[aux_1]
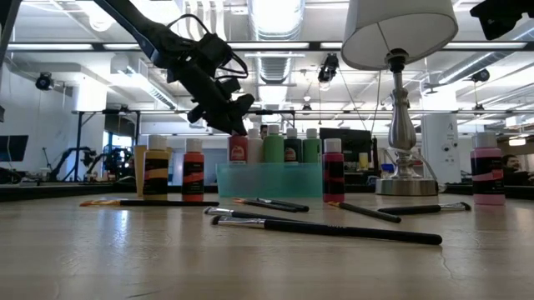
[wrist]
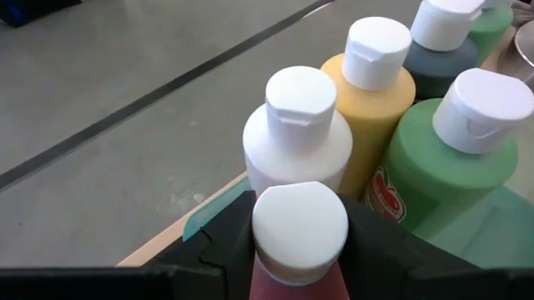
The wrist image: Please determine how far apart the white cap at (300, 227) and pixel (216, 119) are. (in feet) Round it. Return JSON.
{"estimate_ft": 5}
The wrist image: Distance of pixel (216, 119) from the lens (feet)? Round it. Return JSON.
{"estimate_ft": 5}
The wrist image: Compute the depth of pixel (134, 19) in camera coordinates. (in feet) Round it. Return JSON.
{"estimate_ft": 6}
